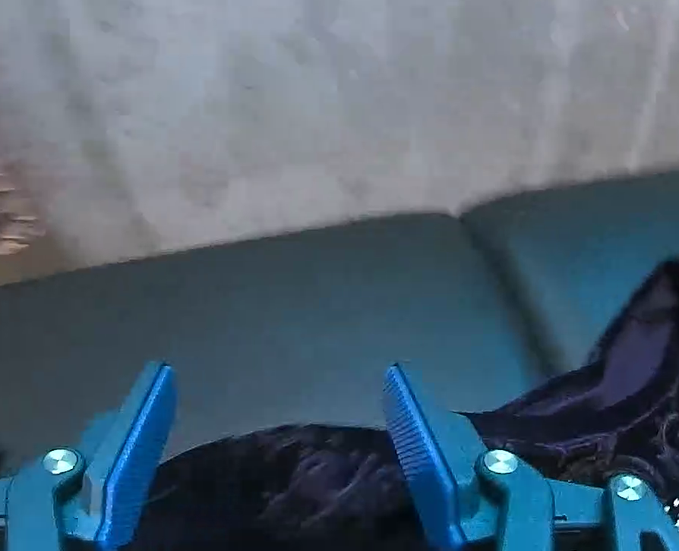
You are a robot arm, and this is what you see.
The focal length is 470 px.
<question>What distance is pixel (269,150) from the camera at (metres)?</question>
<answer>Roughly 0.473 metres</answer>
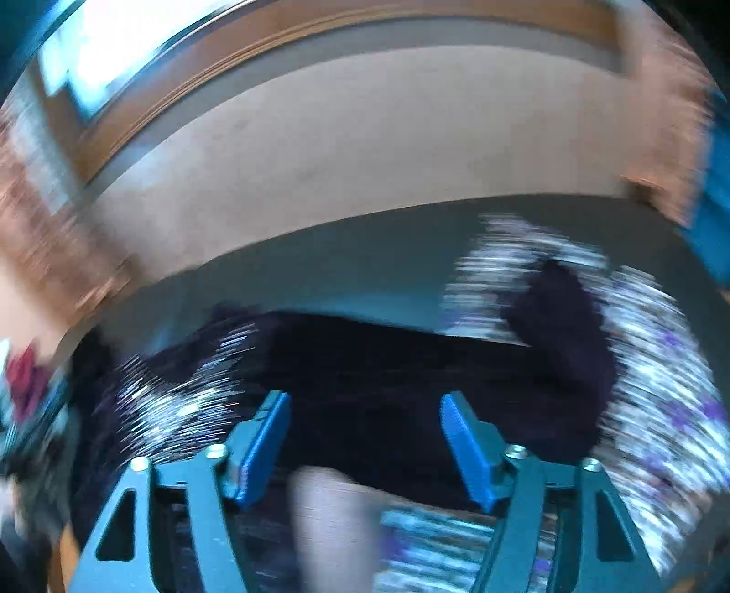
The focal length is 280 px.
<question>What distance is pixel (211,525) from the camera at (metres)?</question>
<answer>Roughly 0.042 metres</answer>
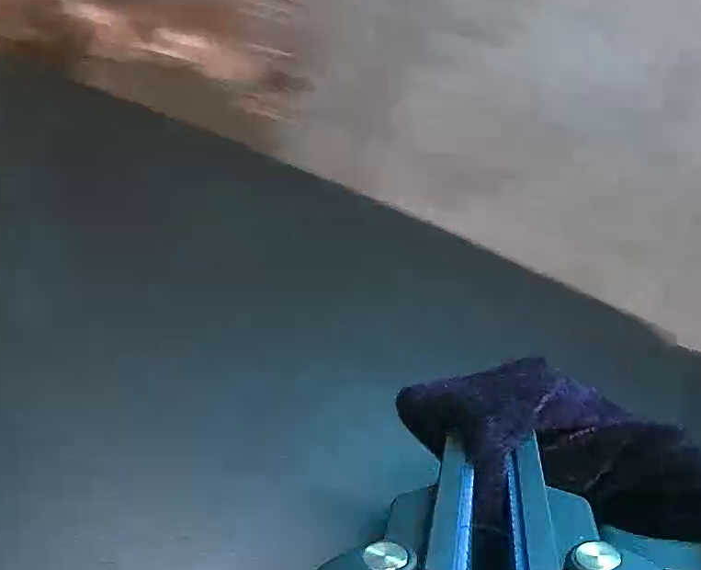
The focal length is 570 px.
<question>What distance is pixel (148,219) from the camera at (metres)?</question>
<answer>Roughly 0.395 metres</answer>
